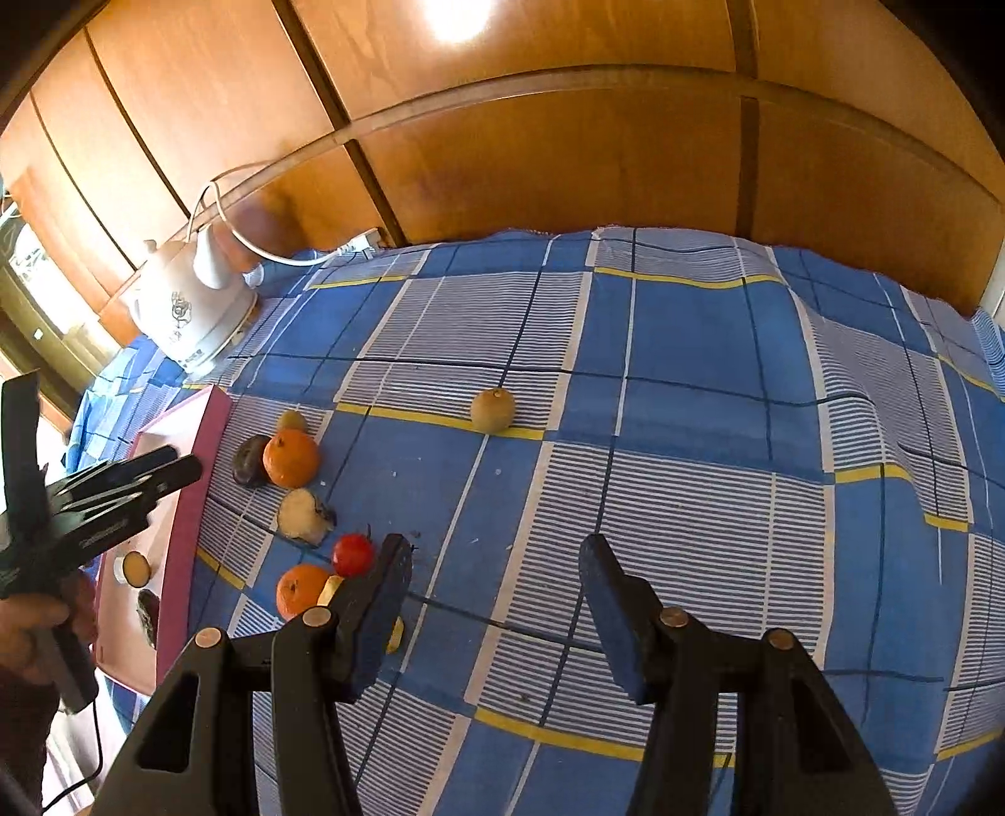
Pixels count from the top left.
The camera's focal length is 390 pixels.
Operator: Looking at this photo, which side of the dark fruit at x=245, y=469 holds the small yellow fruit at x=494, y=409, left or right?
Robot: right
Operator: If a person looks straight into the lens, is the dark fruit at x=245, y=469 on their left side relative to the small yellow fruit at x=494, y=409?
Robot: no
